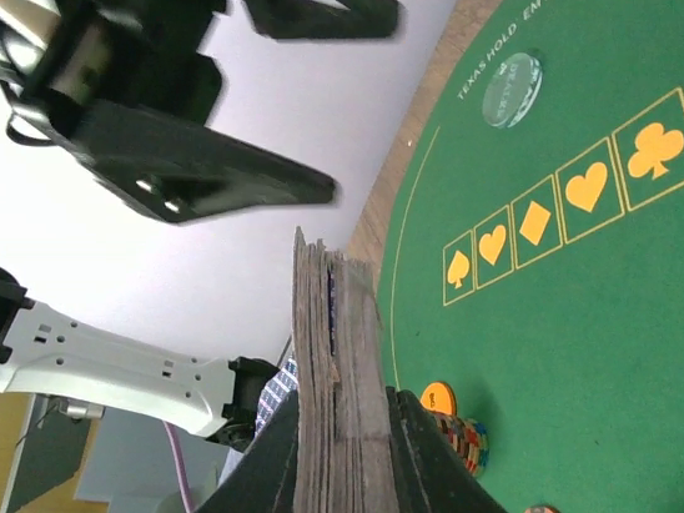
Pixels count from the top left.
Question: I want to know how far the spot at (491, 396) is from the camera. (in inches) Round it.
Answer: 13in or so.

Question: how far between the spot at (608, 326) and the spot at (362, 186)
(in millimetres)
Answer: Best guess: 505mm.

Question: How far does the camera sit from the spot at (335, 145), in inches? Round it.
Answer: Looks like 27in.

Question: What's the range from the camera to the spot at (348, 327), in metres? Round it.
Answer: 0.09m from the camera.

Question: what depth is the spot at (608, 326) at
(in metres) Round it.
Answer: About 0.26m.

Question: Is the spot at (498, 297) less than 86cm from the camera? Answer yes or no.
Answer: yes

